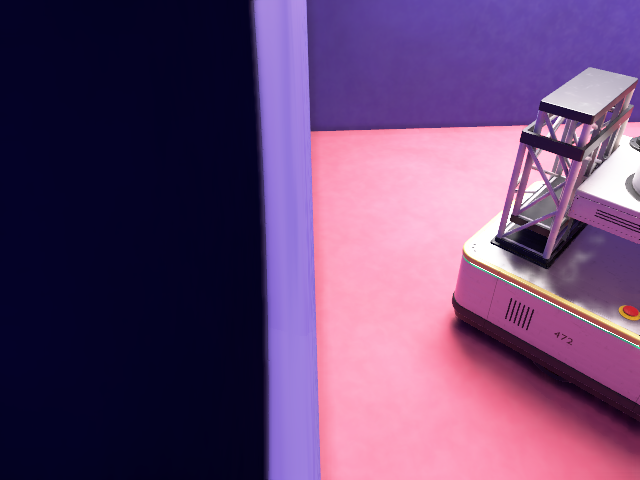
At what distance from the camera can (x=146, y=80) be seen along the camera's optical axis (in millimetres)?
323

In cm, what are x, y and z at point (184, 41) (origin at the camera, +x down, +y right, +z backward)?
(-16.4, -11.2, -42.5)

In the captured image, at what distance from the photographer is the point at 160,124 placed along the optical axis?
0.35 meters

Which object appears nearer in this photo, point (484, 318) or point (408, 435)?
point (408, 435)

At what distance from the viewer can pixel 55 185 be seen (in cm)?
20.5

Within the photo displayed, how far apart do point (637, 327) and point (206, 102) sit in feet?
3.69

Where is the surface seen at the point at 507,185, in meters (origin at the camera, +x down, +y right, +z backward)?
(-0.230, 0.790, -2.174)

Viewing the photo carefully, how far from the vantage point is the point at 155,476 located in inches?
12.47

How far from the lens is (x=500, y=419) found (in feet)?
4.31

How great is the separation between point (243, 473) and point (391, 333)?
0.93 metres

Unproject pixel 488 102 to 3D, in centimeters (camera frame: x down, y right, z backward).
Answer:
(-67.3, 82.5, -252.8)

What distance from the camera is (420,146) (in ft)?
8.06

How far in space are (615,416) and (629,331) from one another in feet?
0.94

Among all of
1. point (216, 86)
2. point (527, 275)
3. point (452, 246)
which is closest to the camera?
point (216, 86)

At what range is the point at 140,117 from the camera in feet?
1.01

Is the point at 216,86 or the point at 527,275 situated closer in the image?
the point at 216,86

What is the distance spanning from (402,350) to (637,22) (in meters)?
1.94

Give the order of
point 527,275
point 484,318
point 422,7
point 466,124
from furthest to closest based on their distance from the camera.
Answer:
point 466,124 → point 422,7 → point 484,318 → point 527,275

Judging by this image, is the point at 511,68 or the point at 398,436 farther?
the point at 511,68

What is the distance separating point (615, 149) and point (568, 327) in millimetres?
507

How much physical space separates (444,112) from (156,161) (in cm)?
240.2

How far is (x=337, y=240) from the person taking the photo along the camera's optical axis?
6.237 feet

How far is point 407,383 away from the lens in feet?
4.61
